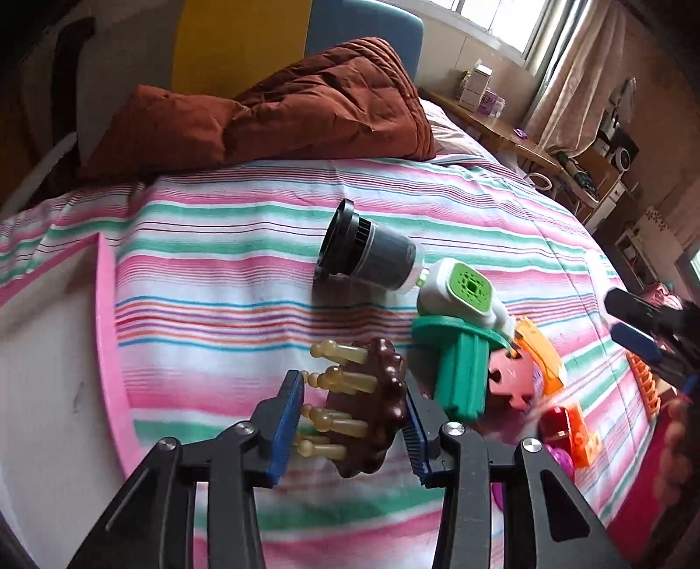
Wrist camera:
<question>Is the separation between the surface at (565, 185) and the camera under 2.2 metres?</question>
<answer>yep</answer>
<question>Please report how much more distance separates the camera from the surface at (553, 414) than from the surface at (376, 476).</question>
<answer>0.024 metres</answer>
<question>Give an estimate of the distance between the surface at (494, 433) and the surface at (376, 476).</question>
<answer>0.091 metres</answer>
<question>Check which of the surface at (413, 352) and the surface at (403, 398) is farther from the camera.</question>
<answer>the surface at (413, 352)</answer>
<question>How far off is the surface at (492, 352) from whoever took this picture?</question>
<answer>0.154 metres</answer>
